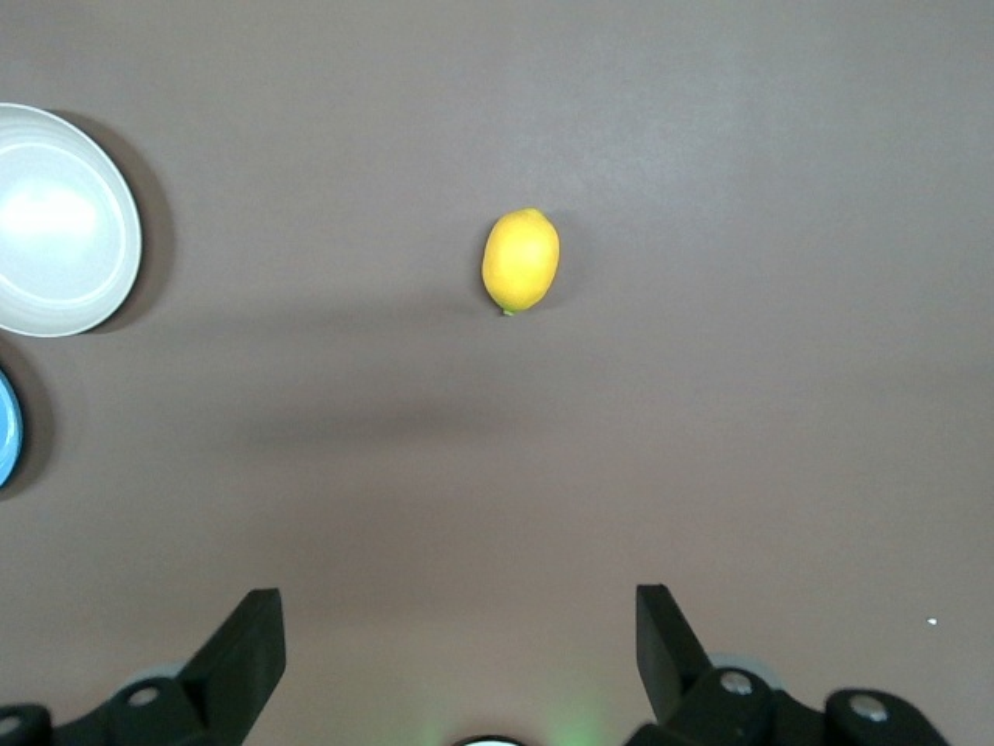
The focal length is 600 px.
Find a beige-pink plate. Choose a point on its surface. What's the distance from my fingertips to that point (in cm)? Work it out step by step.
Where the fingertips would meet: at (461, 594), depth ≈ 16.4 cm
Beige-pink plate: at (55, 218), depth ≈ 53.9 cm
Ahead = object depth - fingertip depth = 53.9 - 16.4 = 37.5 cm
Right of the fingertips ≈ -39.3 cm
Down from the fingertips ≈ -20.2 cm
Distance = √(ahead² + right² + down²) = √(37.5² + (-39.3)² + (-20.2)²) = 58.0 cm
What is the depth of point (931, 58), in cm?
49.4
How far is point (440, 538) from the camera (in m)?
0.62
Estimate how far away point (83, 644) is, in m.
0.66
